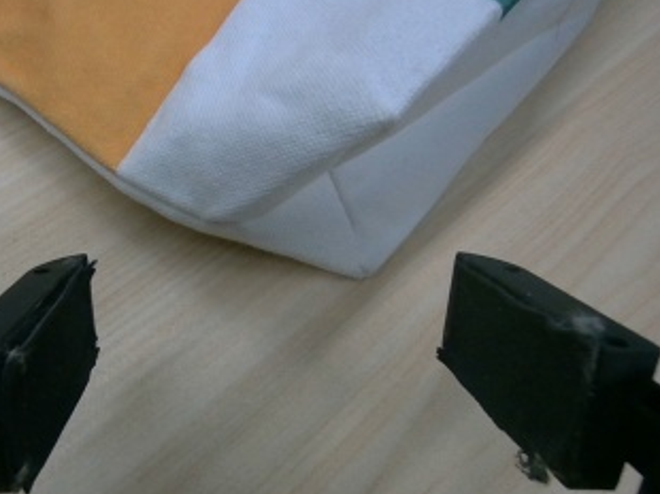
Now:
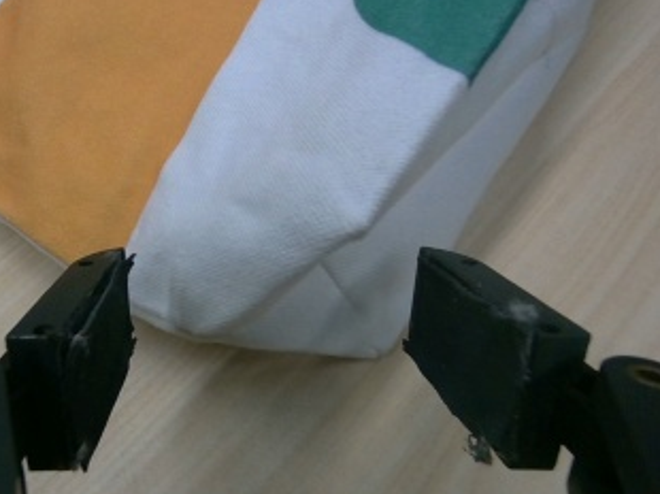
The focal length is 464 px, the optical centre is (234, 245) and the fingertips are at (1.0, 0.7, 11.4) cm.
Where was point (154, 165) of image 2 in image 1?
[180, 60]
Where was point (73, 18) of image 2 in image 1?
out of view
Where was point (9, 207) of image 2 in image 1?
[20, 81]
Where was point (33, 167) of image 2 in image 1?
[52, 43]
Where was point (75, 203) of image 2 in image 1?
[94, 84]
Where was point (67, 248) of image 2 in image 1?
[79, 127]
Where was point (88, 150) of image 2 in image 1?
[113, 35]
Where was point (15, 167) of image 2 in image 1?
[32, 41]
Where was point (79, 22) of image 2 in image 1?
out of view
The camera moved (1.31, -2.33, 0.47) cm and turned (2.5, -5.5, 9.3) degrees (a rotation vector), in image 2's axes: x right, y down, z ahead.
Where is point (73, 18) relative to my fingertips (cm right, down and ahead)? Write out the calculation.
Match in image 1: out of view, so can't triangulate
Depth by eye ≈ 20.4 cm
Right of the camera = (x − centre x) × depth / focal length = (73 − 234) × 20.4 / 464 = -7.1 cm
Down from the camera = (y − centre y) × depth / focal length = (18 − 245) × 20.4 / 464 = -10.0 cm
Offset = (right, down, depth) − fingertips = (-7.1, -10.0, 20.4) − (1.0, 0.7, 11.4) = (-8.1, -10.7, 9.0) cm
Would the fingertips close on that exact spot? no
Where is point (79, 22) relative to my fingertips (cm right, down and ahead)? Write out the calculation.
Match in image 1: out of view, so can't triangulate
Depth by eye ≈ 20.3 cm
Right of the camera = (x − centre x) × depth / focal length = (79 − 234) × 20.3 / 464 = -6.8 cm
Down from the camera = (y − centre y) × depth / focal length = (22 − 245) × 20.3 / 464 = -9.8 cm
Offset = (right, down, depth) − fingertips = (-6.8, -9.8, 20.3) − (1.0, 0.7, 11.4) = (-7.8, -10.5, 8.9) cm
Would the fingertips close on that exact spot? no
